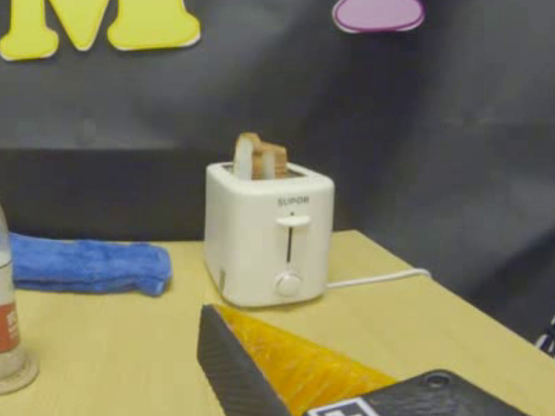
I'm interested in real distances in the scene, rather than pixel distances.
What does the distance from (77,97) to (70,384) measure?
0.493 metres

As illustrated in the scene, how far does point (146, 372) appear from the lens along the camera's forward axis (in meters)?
0.365

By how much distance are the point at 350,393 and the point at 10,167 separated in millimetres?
700

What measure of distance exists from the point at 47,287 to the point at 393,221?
0.533 metres

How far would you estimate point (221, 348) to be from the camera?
134 mm

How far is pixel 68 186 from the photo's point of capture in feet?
2.133

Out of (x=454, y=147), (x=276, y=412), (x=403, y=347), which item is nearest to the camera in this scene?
(x=276, y=412)

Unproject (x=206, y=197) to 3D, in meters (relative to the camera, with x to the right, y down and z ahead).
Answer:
(-0.102, -0.017, 0.630)

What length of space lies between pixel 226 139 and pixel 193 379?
411 millimetres

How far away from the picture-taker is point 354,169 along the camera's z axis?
69.7 centimetres

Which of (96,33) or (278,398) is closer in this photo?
(278,398)

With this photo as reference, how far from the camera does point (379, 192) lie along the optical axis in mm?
713

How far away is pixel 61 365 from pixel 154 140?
1.344 ft

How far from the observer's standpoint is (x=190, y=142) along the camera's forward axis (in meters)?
0.650

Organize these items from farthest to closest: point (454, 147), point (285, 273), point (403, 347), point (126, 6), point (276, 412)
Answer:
point (454, 147) → point (126, 6) → point (285, 273) → point (403, 347) → point (276, 412)

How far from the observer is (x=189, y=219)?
69.9 centimetres

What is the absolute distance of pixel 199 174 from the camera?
26.41 inches

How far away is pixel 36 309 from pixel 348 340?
342mm

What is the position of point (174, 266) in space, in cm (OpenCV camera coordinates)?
(-14.2, 9.7, 62.0)

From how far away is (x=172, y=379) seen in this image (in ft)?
1.183

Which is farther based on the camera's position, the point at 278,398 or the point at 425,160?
the point at 425,160

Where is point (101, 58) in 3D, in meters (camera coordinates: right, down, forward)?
(-0.262, -0.260, 0.602)

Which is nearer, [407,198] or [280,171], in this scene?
[280,171]
